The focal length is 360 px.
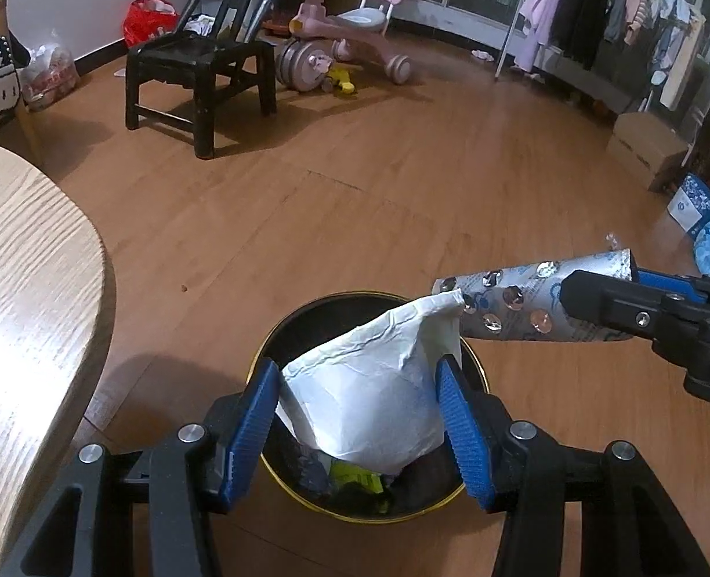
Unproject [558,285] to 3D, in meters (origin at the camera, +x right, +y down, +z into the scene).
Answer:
(0.084, 0.000, 0.130)

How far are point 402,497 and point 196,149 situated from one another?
972 mm

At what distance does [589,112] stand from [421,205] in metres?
2.440

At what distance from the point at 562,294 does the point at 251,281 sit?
63.8cm

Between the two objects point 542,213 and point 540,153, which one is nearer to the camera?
point 542,213

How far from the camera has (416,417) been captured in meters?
0.111

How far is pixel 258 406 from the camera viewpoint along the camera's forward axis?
0.095m

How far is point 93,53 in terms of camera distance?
4.017ft

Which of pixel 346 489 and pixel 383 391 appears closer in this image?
pixel 383 391

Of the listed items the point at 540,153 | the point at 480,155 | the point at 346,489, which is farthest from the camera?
the point at 540,153

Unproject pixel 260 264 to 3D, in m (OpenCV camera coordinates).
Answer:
(-0.195, -0.049, 0.721)

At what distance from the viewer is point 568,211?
43.43 inches

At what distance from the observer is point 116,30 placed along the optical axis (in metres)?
1.285

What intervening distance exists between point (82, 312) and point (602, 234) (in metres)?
1.422

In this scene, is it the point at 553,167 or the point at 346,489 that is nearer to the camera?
the point at 346,489

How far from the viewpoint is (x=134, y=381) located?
20.52 inches

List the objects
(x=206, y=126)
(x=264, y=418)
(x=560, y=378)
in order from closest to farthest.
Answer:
(x=264, y=418), (x=560, y=378), (x=206, y=126)

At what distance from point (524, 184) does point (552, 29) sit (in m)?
1.406

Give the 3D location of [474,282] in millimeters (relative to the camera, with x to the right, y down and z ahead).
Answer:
(60, -3, 174)

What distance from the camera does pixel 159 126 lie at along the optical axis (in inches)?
38.87

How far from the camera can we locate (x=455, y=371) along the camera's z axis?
0.106m

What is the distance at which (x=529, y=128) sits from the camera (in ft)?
4.969

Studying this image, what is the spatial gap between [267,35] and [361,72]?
2.655 ft
